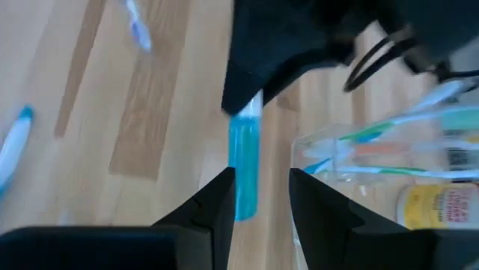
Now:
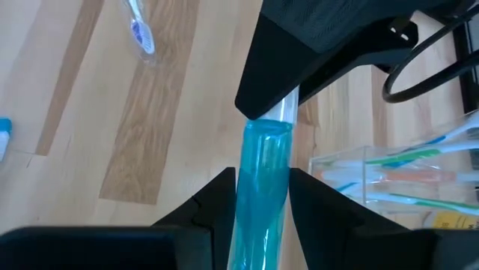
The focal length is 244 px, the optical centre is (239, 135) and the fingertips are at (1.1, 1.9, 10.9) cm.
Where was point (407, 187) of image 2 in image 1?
[374, 158]
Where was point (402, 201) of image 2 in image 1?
[369, 170]
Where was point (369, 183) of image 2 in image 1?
[341, 157]
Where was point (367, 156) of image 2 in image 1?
[337, 134]
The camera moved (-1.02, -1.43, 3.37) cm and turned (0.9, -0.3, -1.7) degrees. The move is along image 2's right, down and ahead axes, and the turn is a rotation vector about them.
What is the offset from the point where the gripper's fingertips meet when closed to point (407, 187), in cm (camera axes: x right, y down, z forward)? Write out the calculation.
In image 1: (374, 158)
Lens distortion: small
With the camera's turn undone = (374, 158) rotated by (-0.9, 0.3, 1.7) degrees = (375, 166)
Shift in x = 375 - 407 = -32 px
Pixels from centre = 375 - 239 = 136 px
Depth = (focal length × move right - pixels from centre × move ahead) / shift = (244 × (-1.02) - 136 × 3.37) / (-32) = (-248.88 - 458.32) / (-32) = -707.2 / (-32) = 22.1 cm
Right of the camera ≈ 15.4 cm
Down from the camera ≈ 4.7 cm
From the fingertips = (right, down, depth) - fingertips = (15.4, 4.7, 22.1) - (1.1, 1.9, 10.9) = (14.3, 2.8, 11.2) cm
Between the fingers? no
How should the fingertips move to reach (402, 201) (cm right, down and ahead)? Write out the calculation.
In image 1: (369, 170)
Lens distortion: small
With the camera's turn undone = (369, 170) rotated by (-0.9, 0.3, 1.7) degrees = (370, 178)
Shift in x = 370 - 402 = -32 px
Pixels from centre = 370 - 239 = 131 px
Depth = (focal length × move right - pixels from centre × move ahead) / shift = (244 × (-1.02) - 131 × 3.37) / (-32) = (-248.88 - 441.47) / (-32) = -690.35 / (-32) = 21.6 cm
Right of the camera ≈ 14.6 cm
Down from the camera ≈ 5.9 cm
From the fingertips = (right, down, depth) - fingertips = (14.6, 5.9, 21.6) - (1.1, 1.9, 10.9) = (13.5, 4.0, 10.7) cm
Between the fingers? no
